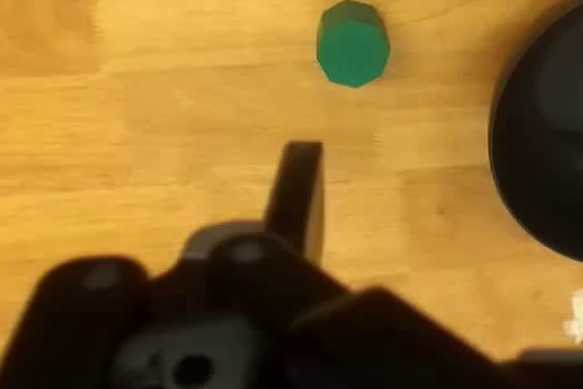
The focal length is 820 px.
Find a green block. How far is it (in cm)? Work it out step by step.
Location: (355, 50)
Edges: (353, 1), (353, 86)
Span in pixels = 86 − 1 = 85 px
True span ≈ 4.8 cm
Distance = focal length × true span / span in pixels = 820 × 4.8 / 85 = 46.3 cm
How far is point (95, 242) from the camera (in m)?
0.516
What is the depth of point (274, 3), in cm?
46.1
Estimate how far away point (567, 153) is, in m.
0.501
